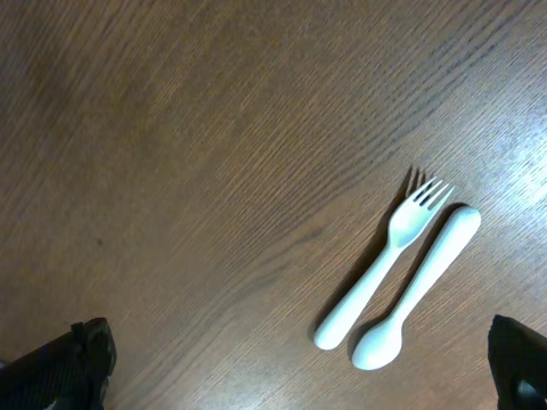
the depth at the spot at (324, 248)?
0.268 m
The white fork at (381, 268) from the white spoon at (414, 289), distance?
0.035 m
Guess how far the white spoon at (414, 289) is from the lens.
0.272 m
